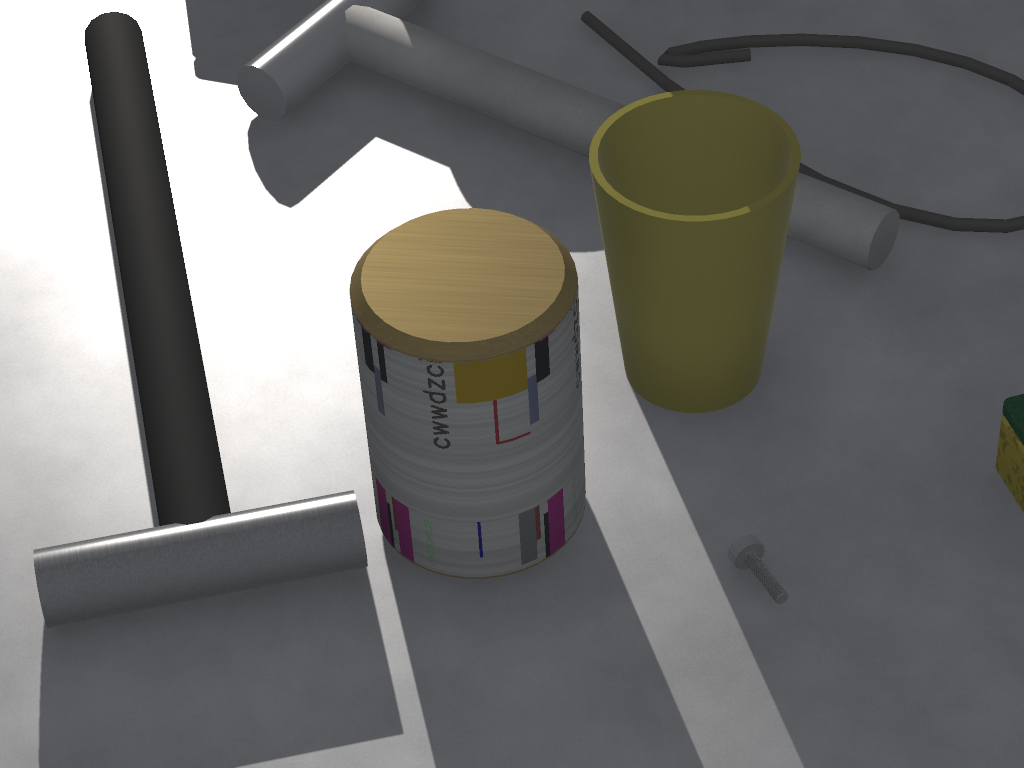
Q1. camera to the spot at (x=147, y=33) distance pls
A1. approx. 1091 mm

Q2. Who's farther from the camera here, the can at pixel (x=472, y=390) or the spot at (x=186, y=361)?
A2. the spot at (x=186, y=361)

Q3. Say the depth of the cup at pixel (x=694, y=265).
A3. approx. 841 mm

Q4. Depth of the spot at (x=962, y=262) from the viewer?
A4. approx. 955 mm

Q5. Give me the difference in range between the spot at (x=322, y=55) and the spot at (x=273, y=754), the first being farther.
A5. approx. 243 mm

Q6. Distance from the can at pixel (x=472, y=390) to the spot at (x=262, y=268)?
A6. approx. 215 mm

Q7. How far off is the hammer at pixel (x=174, y=401) from whoever took this picture?
A7. approx. 882 mm

Q8. please estimate depth for the spot at (x=262, y=268)
A8. approx. 972 mm

